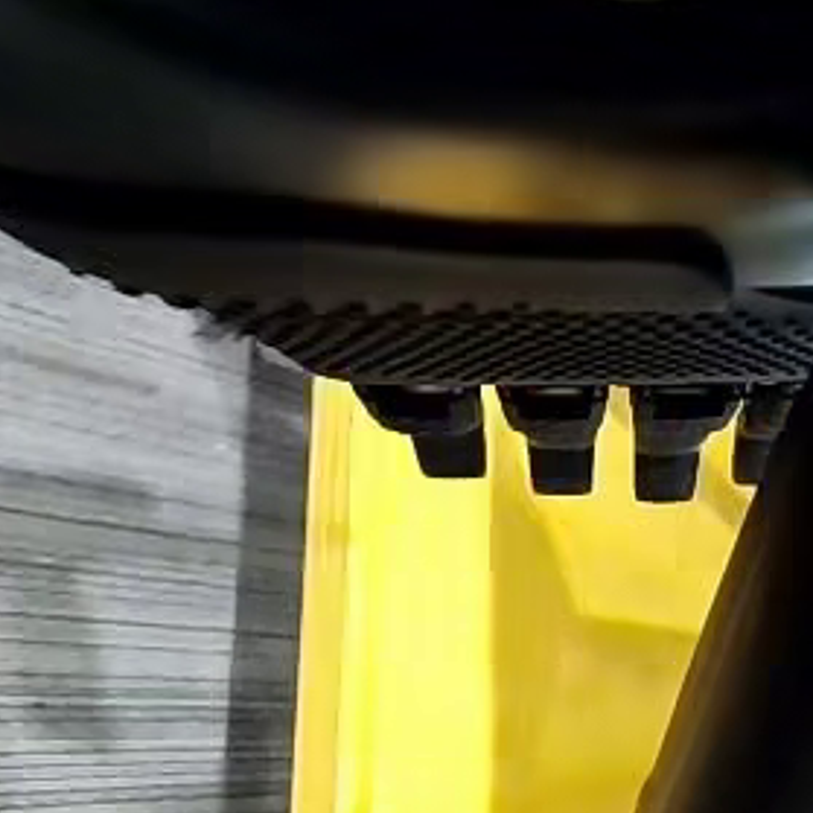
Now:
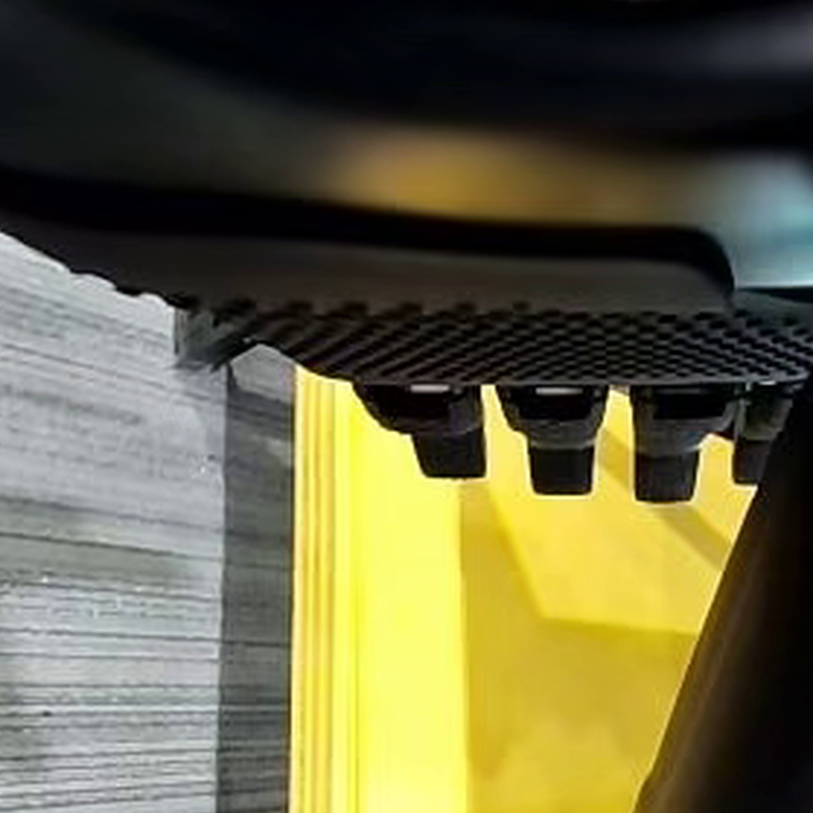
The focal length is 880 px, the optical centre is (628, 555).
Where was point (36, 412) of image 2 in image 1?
[40, 377]
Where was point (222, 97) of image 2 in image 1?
on the gripper
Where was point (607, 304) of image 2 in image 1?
on the gripper
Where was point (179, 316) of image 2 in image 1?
hidden
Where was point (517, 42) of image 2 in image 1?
on the gripper
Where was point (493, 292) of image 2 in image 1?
on the gripper
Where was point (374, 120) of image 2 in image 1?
on the gripper
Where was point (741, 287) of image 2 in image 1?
on the gripper
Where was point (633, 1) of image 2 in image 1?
on the gripper
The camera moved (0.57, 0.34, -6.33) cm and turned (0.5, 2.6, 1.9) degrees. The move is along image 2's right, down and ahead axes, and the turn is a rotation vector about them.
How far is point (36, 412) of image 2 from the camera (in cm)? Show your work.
Match in image 1: (40, 377)
Lens distortion: small
Without the rotation = (40, 377) rotated by (-0.5, -2.6, -1.9) degrees = (-24, 400)
Parallax in x = -24 - 36 = -60 px
Pixels from centre = -24 - 628 = -652 px
Depth = (focal length · move right - pixels from centre · move ahead) / parallax = (880 · 0.57 - (-652) · (-6.33)) / (-60) = (501.6 - 4127.16) / (-60) = -3625.56 / (-60) = 60.4 cm
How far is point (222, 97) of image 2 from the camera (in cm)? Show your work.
Match in image 1: it moves with the camera, so can't triangulate
Depth ≈ 4.7 cm
